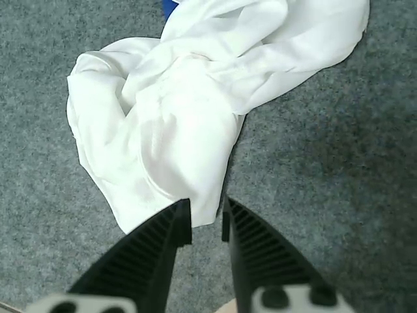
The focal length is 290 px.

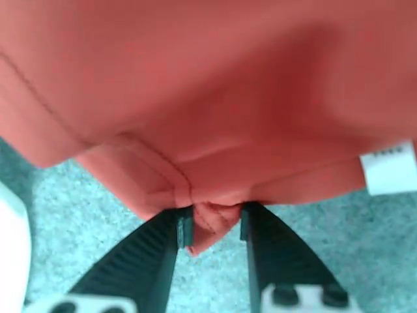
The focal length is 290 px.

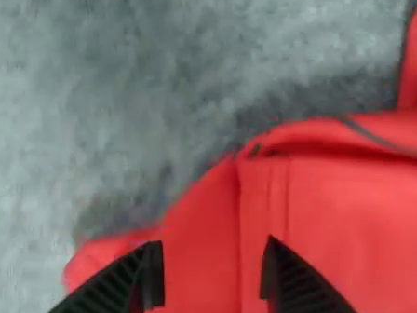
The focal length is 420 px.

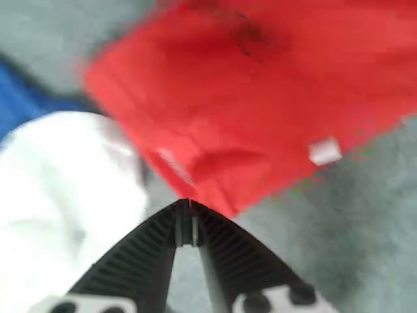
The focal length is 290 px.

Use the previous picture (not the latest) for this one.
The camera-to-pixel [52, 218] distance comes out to 0.19 m.
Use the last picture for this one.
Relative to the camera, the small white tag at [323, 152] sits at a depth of 0.19 m.
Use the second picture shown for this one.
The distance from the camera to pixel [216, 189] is 0.11 m.
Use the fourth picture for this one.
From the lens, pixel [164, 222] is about 0.12 m away.
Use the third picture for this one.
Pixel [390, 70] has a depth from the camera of 0.17 m.
